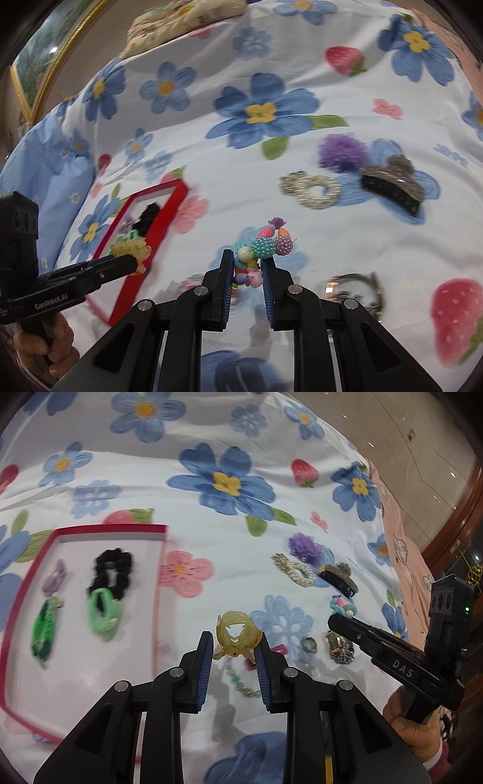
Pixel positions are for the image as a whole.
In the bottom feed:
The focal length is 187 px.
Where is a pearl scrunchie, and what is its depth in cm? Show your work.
Location: (294, 570)
Opposite edges: (275, 554), (313, 585)
Size in pixels = √((313 - 275)² + (585 - 554)²) = 49 px
Physical size ≈ 9.0 cm
Depth = focal length × physical size / size in pixels = 187 × 9.0 / 49 = 34.3 cm
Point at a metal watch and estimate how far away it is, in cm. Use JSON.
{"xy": [339, 648], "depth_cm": 24.6}
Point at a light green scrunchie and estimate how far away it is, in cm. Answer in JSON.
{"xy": [104, 613], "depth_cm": 16.3}
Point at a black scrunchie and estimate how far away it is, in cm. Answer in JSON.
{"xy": [113, 571], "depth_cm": 19.9}
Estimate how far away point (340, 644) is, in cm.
25.1
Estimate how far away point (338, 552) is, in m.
0.492
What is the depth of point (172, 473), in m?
0.356
